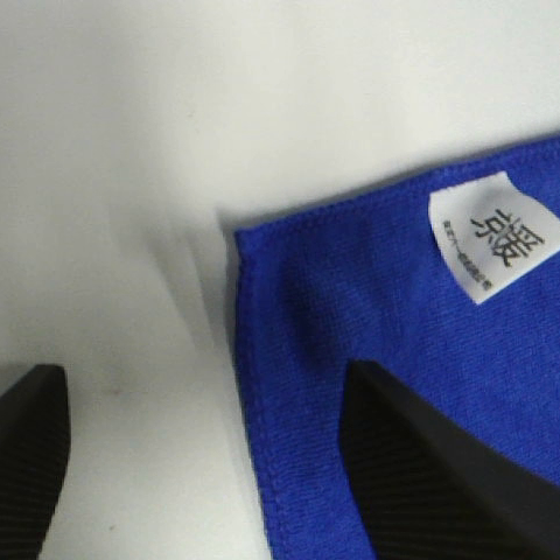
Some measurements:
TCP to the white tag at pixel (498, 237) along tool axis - 3 cm
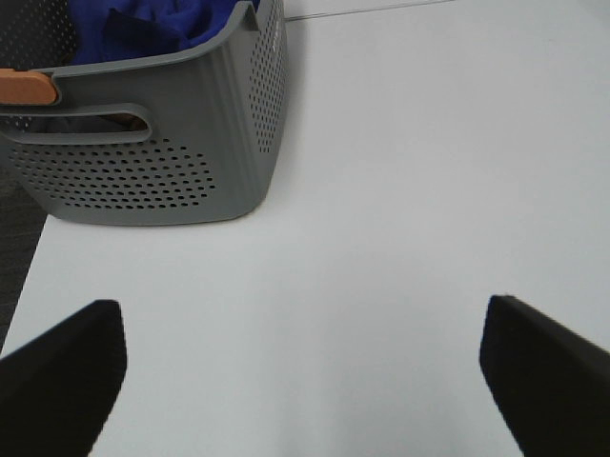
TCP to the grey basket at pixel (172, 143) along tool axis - 27 cm
